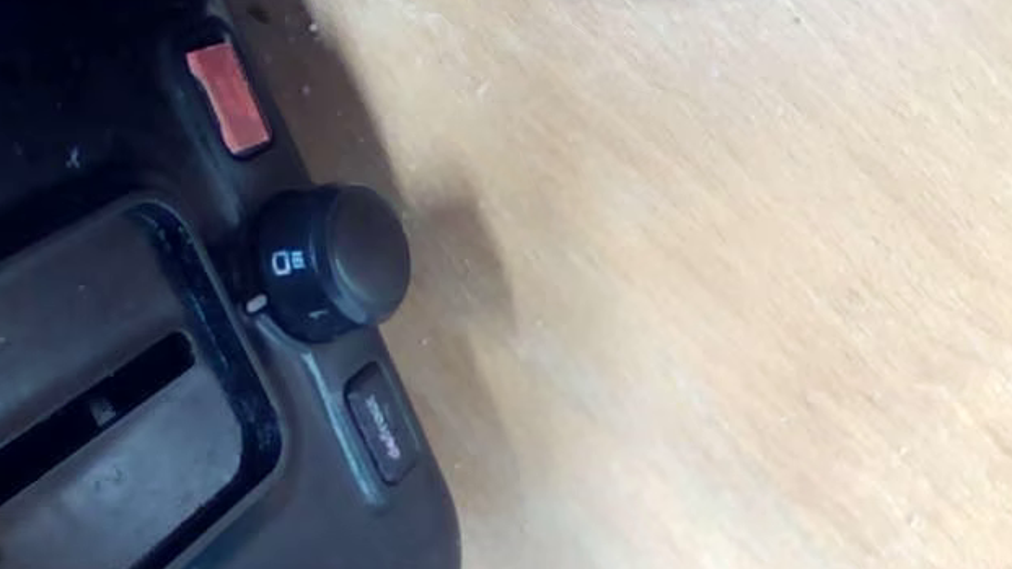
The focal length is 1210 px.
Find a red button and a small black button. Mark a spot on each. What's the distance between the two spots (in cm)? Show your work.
Red button: pixel (215, 64), depth: about 28.3 cm
Small black button: pixel (383, 419), depth: about 30.9 cm
Offset in the image plane: about 9.3 cm
Depth offset = 30.9 - 28.3 = 2.6 cm
Total distance = sqrt(offset in the image plane^2 + depth offset^2) = sqrt(9.3^2 + 2.6^2) = 9.7 cm
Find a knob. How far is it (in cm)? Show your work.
Position in the image: (331, 240)
Edge pixels: (261, 277), (407, 242)
Size in the image = sqrt((407 - 261)^2 + (277 - 242)^2) = 150 px
Physical size: about 3.6 cm
Distance from the camera = focal length * physical size / size in the image = 1210 * 3.6 / 150 = 29.0 cm
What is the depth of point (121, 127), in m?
0.262
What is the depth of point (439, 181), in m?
0.327
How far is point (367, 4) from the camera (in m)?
0.314
